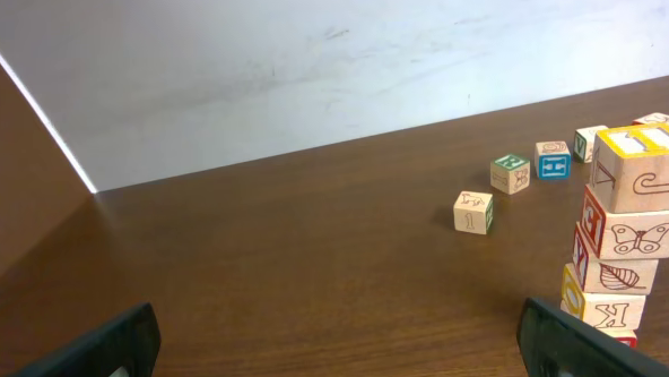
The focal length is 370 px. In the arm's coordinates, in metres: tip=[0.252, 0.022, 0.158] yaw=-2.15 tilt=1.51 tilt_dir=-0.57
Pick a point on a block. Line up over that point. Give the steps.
Block: pixel (645, 162)
Where the gripper would land: below the picture
Gap right in the picture ~ 0.131 m
Gap up in the picture ~ 0.076 m
Picture right, in the arm's axes = (cos(yaw), sin(yaw)) = (cos(-2.15), sin(-2.15)) = (-0.547, -0.837)
Picture up, in the arm's axes = (-sin(yaw), cos(yaw)) = (0.837, -0.547)
Move = gap right * picture right + gap up * picture up = 0.131 * (-0.547, -0.837) + 0.076 * (0.837, -0.547) = (-0.008, -0.151) m
New position = tip + move = (0.252, 0.022) + (-0.008, -0.151) = (0.244, -0.129) m
Length of the move = sqrt((-0.008)**2 + (-0.151)**2) = 0.151 m
Lined up before the move (within 0.02 m)? 0.151 >= 0.02, so no
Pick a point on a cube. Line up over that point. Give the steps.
Cube: pixel (512, 165)
Where the gripper would land: below the picture
Gap right in the picture ~ 0.158 m
Gap up in the picture ~ 0.286 m
Picture right, in the arm's axes = (cos(yaw), sin(yaw)) = (cos(-2.15), sin(-2.15)) = (-0.547, -0.837)
Picture up, in the arm's axes = (-sin(yaw), cos(yaw)) = (0.837, -0.547)
Move = gap right * picture right + gap up * picture up = 0.158 * (-0.547, -0.837) + 0.286 * (0.837, -0.547) = (0.153, -0.289) m
New position = tip + move = (0.252, 0.022) + (0.153, -0.289) = (0.405, -0.267) m
Length of the move = sqrt(0.153**2 + (-0.289)**2) = 0.327 m
Lined up before the move (within 0.02 m)? 0.327 >= 0.02, so no
